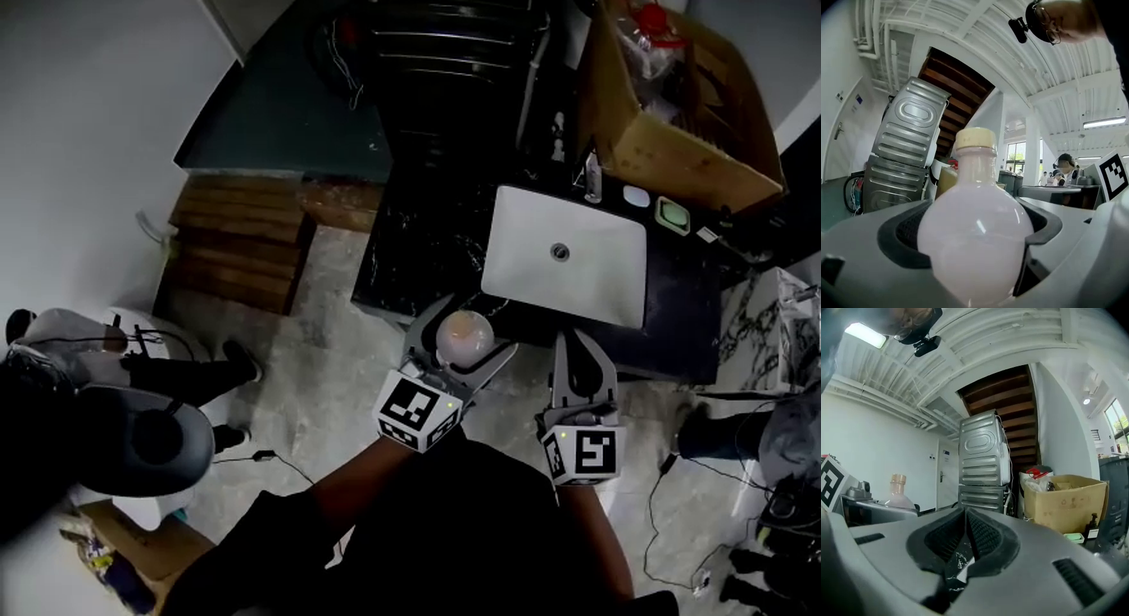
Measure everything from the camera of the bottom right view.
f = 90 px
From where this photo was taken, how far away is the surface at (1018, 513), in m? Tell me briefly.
Its depth is about 1.30m.
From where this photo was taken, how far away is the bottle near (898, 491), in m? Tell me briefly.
Its depth is about 0.12m.
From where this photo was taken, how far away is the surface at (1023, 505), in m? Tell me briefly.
Its depth is about 1.23m.
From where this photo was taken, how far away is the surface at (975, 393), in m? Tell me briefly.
Its depth is about 1.40m.
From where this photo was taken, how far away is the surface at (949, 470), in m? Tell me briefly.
Its depth is about 2.81m.
